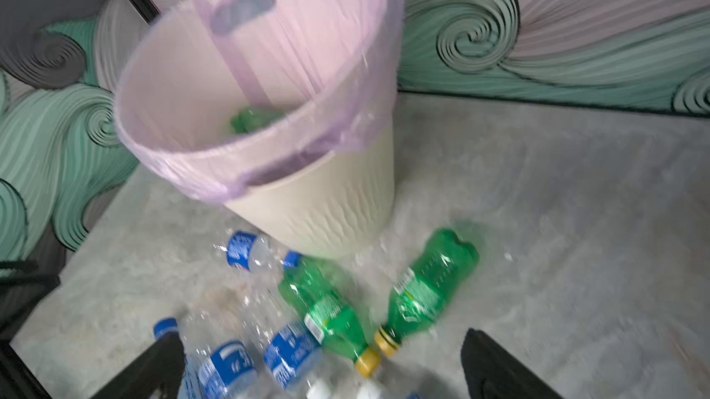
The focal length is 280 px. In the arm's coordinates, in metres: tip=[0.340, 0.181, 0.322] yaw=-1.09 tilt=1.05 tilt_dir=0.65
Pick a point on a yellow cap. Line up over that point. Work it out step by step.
Yellow cap: at (366, 363)
Where the gripper would land: (390, 368)
Gap right in the picture ~ -0.023 m
Gap up in the picture ~ 0.004 m
Picture right, in the arm's axes = (cos(yaw), sin(yaw)) = (cos(-1.09), sin(-1.09)) = (0.462, -0.887)
Picture up, in the arm's axes = (-sin(yaw), cos(yaw)) = (0.887, 0.462)
Move = gap right * picture right + gap up * picture up = -0.023 * (0.462, -0.887) + 0.004 * (0.887, 0.462) = (-0.007, 0.022) m
New position = tip + move = (0.340, 0.181) + (-0.007, 0.022) = (0.333, 0.203) m
Distance to move = sqrt((-0.007)**2 + 0.022**2) = 0.023 m
Lined up before moving (within 0.02 m)? 0.023 >= 0.02, so no
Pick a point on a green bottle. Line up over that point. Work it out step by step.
Green bottle: at (425, 288)
Where the gripper would land: (390, 368)
Gap right in the picture ~ 0.055 m
Gap up in the picture ~ 0.073 m
Picture right, in the arm's axes = (cos(yaw), sin(yaw)) = (cos(-1.09), sin(-1.09)) = (0.462, -0.887)
Picture up, in the arm's axes = (-sin(yaw), cos(yaw)) = (0.887, 0.462)
Move = gap right * picture right + gap up * picture up = 0.055 * (0.462, -0.887) + 0.073 * (0.887, 0.462) = (0.090, -0.015) m
New position = tip + move = (0.340, 0.181) + (0.090, -0.015) = (0.430, 0.166) m
Distance to move = sqrt(0.090**2 + (-0.015)**2) = 0.091 m
Lined up before moving (within 0.02 m)? 0.091 >= 0.02, so no
